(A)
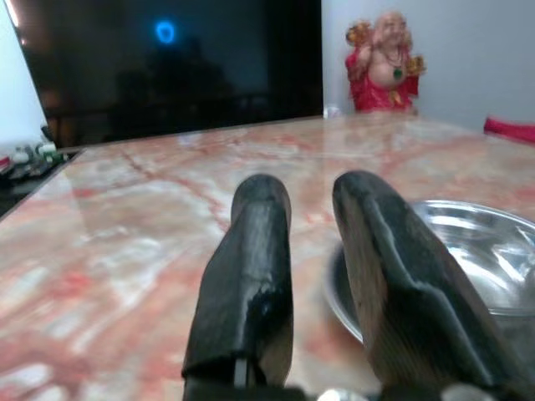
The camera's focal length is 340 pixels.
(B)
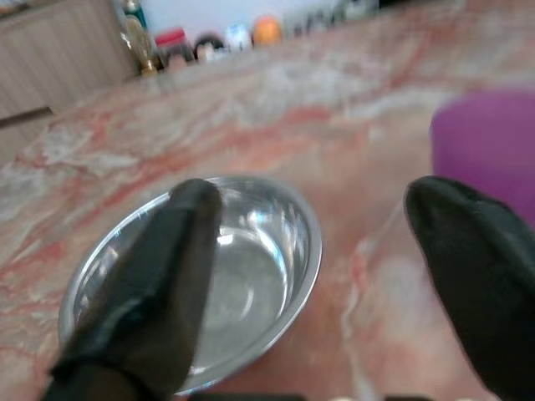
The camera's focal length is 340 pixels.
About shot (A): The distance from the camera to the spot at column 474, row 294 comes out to 69 mm.
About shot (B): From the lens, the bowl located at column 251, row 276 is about 228 mm away.
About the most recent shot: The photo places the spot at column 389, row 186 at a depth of 266 mm.
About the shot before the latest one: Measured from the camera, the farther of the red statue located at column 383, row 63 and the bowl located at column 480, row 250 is the red statue.
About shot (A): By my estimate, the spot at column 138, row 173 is 655 mm from the camera.
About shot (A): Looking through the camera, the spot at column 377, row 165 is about 584 mm away.
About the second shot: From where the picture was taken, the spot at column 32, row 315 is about 269 mm away.
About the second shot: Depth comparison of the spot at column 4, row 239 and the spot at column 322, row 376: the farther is the spot at column 4, row 239.
